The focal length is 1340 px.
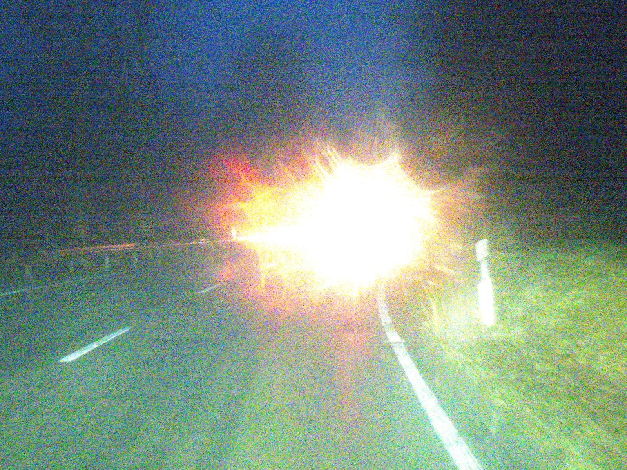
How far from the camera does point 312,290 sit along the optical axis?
31362mm

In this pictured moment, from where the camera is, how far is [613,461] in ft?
25.1

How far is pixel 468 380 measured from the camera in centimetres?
1159

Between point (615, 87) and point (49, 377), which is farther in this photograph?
point (615, 87)

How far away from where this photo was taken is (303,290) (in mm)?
31267

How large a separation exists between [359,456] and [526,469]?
46.6 inches

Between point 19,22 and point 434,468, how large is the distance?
3975cm

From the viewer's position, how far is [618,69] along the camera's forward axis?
96.6 ft

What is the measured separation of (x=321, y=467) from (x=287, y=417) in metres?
2.19

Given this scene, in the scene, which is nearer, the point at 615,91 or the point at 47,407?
the point at 47,407

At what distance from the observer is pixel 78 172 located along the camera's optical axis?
4642 cm

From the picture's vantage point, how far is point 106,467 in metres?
8.27

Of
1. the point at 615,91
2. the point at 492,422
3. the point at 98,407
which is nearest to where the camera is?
the point at 492,422

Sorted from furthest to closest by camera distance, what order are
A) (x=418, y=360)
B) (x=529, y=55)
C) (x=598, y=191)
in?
(x=529, y=55) > (x=598, y=191) > (x=418, y=360)

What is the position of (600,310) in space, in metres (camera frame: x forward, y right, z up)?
(13.66, 2.91, -0.76)

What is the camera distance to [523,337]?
13.9 meters

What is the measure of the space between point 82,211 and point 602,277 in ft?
107

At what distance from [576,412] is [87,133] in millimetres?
38731

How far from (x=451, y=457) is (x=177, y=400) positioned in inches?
113

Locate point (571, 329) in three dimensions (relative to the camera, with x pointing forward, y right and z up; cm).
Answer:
(1410, 270, -98)

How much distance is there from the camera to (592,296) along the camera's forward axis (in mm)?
14779

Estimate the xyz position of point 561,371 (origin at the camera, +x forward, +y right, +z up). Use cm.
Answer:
(1167, 215, -117)

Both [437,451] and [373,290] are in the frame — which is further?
[373,290]
